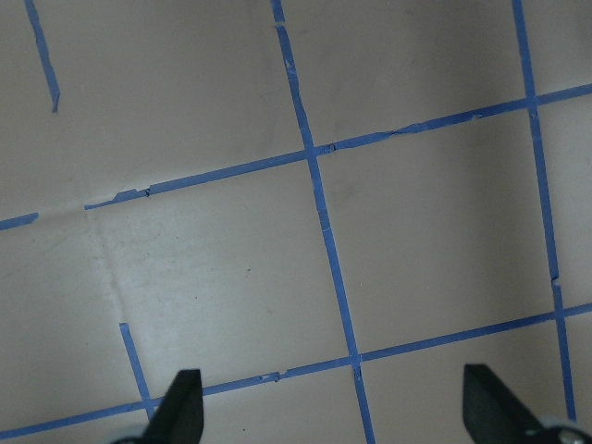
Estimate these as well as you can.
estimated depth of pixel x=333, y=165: 0.460 meters
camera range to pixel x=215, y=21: 0.436 meters
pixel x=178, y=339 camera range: 0.490 meters
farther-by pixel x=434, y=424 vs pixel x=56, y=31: 0.075 meters
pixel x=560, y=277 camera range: 0.482 meters
